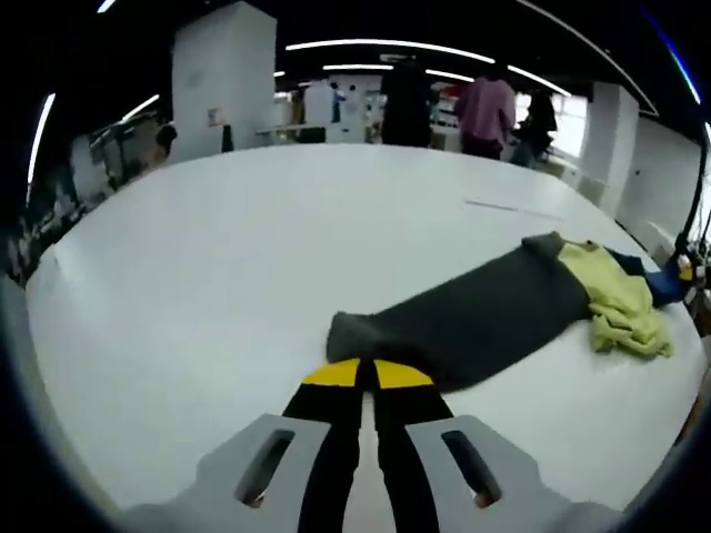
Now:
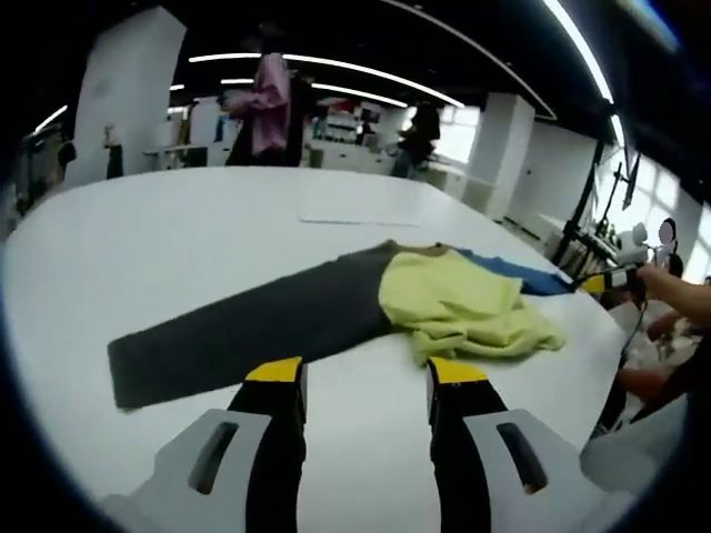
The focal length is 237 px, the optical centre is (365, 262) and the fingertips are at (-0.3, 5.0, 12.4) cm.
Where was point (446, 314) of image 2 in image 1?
[620, 306]
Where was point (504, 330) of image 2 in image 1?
[645, 329]
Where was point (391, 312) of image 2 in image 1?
[592, 292]
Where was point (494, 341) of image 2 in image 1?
[639, 338]
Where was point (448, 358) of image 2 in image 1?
[610, 346]
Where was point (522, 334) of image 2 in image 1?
[655, 335]
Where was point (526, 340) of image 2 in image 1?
[656, 341]
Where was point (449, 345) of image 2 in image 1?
[617, 336]
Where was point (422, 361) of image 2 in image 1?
[599, 345]
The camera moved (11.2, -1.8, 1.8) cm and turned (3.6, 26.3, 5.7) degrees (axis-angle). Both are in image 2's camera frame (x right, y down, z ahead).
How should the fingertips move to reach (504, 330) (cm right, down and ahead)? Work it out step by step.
Match in image 1: (645, 329)
Lens distortion: too large to triangulate
Depth by eye ≈ 24.7 cm
Right of the camera ≈ 17.3 cm
Down from the camera ≈ 8.4 cm
Offset = (right, down, depth) - fingertips = (17.3, 8.4, 24.7) - (-0.3, 5.0, 12.4) = (17.6, 3.4, 12.3) cm
Between the fingers? no
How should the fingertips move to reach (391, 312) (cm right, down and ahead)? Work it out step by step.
Match in image 1: (592, 292)
Lens distortion: too large to triangulate
Depth by eye ≈ 25.9 cm
Right of the camera = (x - centre x) * depth / focal length = (391 - 365) * 25.9 / 237 = 2.8 cm
Down from the camera = (y - centre y) * depth / focal length = (312 - 262) * 25.9 / 237 = 5.5 cm
Offset = (right, down, depth) - fingertips = (2.8, 5.5, 25.9) - (-0.3, 5.0, 12.4) = (3.1, 0.5, 13.5) cm
Between the fingers? no
